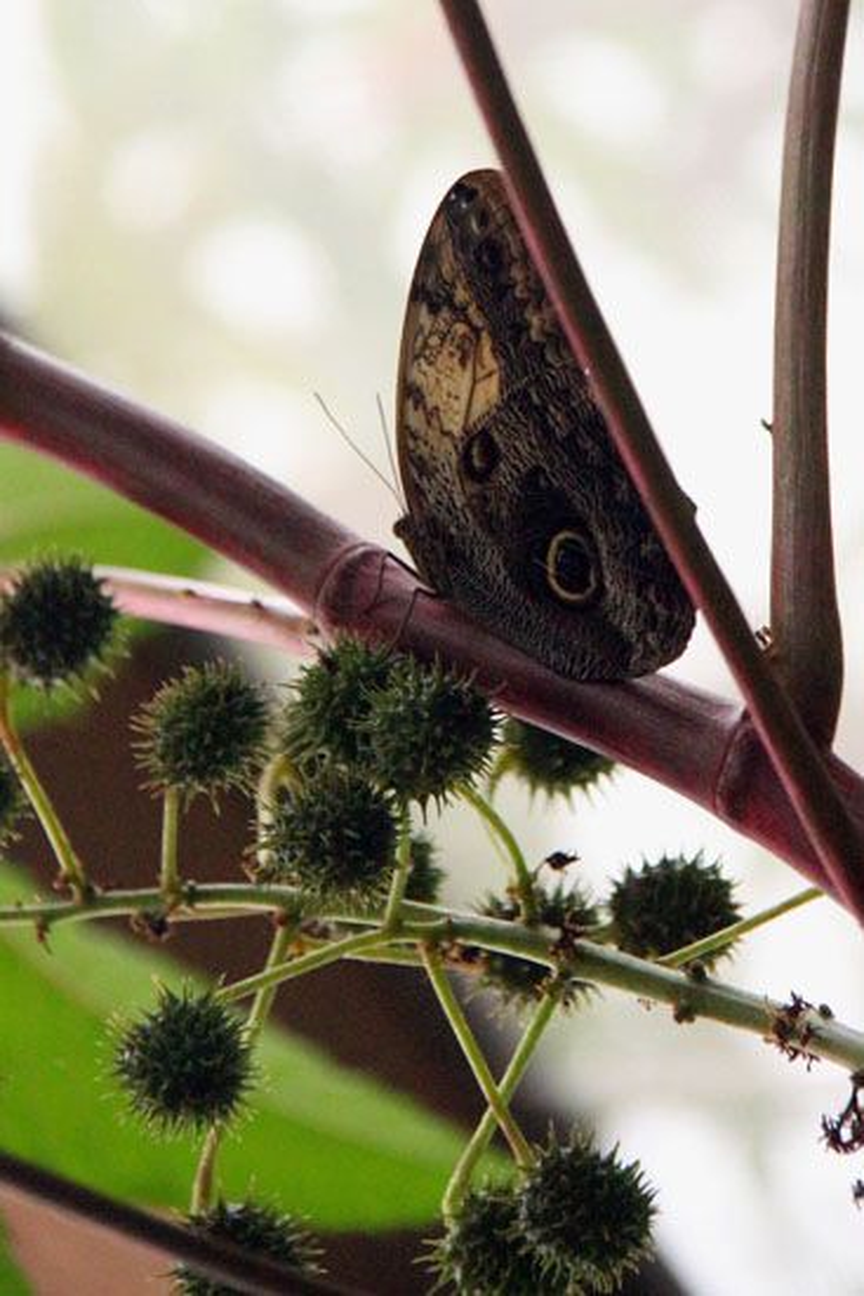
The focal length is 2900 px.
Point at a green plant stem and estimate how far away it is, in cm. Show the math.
Position in the image: (253, 1033)
Endpoints: (194, 1212), (286, 920)
Span in pixels = √((286 − 194)² + (1212 − 920)²) = 306 px
True span ≈ 5.3 cm
Distance = focal length × true span ÷ span in pixels = 2900 × 5.3 ÷ 306 = 50.2 cm
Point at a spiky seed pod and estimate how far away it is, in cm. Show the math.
Position in the image: (184, 1061)
Endpoints: (180, 1129), (189, 986)
Span in pixels = √((189 − 180)² + (1129 − 986)²) = 143 px
True span ≈ 2.4 cm
Distance = focal length × true span ÷ span in pixels = 2900 × 2.4 ÷ 143 = 48.7 cm
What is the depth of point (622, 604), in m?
0.483
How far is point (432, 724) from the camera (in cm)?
46.9
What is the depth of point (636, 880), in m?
0.526
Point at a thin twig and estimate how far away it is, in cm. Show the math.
Position in the image: (476, 1056)
Endpoints: (422, 946), (528, 1167)
Span in pixels = √((528 − 422)² + (1167 − 946)²) = 245 px
True span ≈ 4.3 cm
Distance = focal length × true span ÷ span in pixels = 2900 × 4.3 ÷ 245 = 50.9 cm
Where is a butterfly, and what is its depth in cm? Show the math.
Position in the image: (519, 463)
Endpoints: (434, 217), (599, 679)
Span in pixels = √((599 − 434)² + (679 − 217)²) = 491 px
True span ≈ 8.3 cm
Distance = focal length × true span ÷ span in pixels = 2900 × 8.3 ÷ 491 = 49.0 cm
